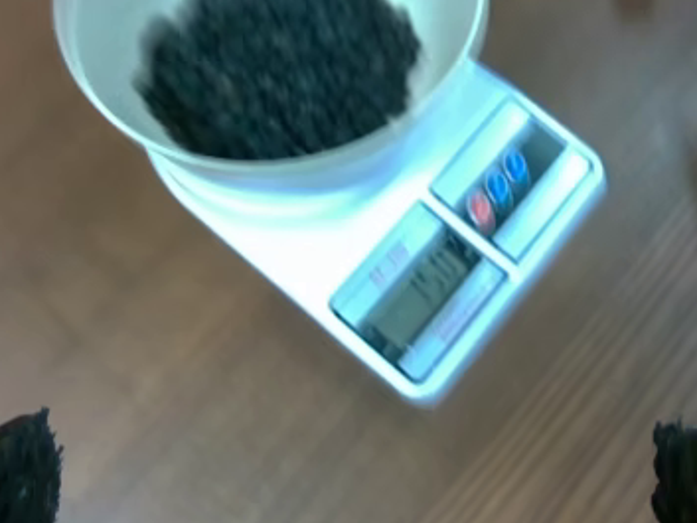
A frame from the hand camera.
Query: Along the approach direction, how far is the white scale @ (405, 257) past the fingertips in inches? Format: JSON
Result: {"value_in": 7.6}
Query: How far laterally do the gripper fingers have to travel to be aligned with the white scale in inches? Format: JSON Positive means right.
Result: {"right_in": 0.7}
